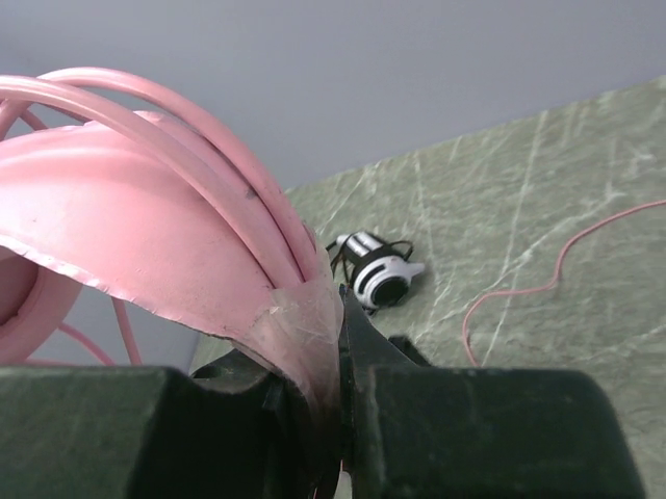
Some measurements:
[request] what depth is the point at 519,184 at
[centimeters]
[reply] 66.2 centimeters.
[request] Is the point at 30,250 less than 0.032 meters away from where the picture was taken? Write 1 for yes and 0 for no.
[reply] 0
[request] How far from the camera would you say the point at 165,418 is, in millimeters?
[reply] 32 millimeters.
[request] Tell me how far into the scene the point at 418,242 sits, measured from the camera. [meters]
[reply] 0.725 meters.
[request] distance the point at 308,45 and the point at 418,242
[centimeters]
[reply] 38.0 centimeters.
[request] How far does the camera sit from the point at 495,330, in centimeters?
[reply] 57.7 centimeters.
